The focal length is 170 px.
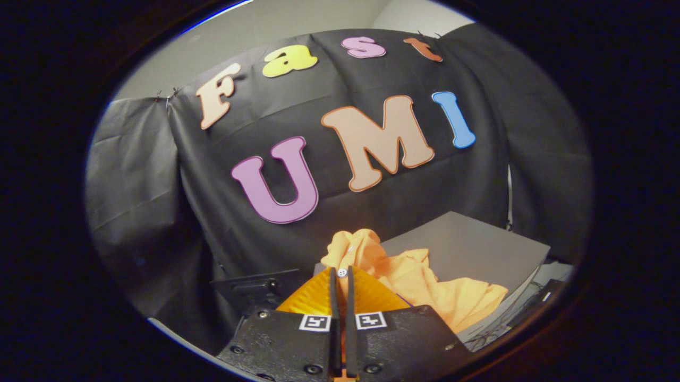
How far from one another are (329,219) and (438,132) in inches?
21.82

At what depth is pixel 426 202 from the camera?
599 millimetres

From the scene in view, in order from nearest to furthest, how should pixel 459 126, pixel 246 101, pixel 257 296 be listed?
pixel 257 296, pixel 246 101, pixel 459 126

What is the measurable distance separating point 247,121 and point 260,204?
0.353m

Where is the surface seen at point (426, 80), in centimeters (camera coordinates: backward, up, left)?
(-51.3, 57.4, -35.0)

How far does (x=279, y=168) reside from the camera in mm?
544

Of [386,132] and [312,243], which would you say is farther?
[312,243]

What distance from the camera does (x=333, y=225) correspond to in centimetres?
59.5

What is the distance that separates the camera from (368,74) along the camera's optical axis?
493 mm

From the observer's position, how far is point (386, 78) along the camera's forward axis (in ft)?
1.641

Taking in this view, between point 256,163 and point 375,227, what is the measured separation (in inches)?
19.36

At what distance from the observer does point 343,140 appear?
52.6 centimetres

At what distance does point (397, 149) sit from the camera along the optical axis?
544 mm

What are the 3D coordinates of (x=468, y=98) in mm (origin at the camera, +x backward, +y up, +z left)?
(-543, 555, -605)

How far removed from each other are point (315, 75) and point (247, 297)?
89.1 centimetres

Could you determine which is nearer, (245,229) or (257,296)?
(257,296)

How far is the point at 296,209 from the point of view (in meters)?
0.579
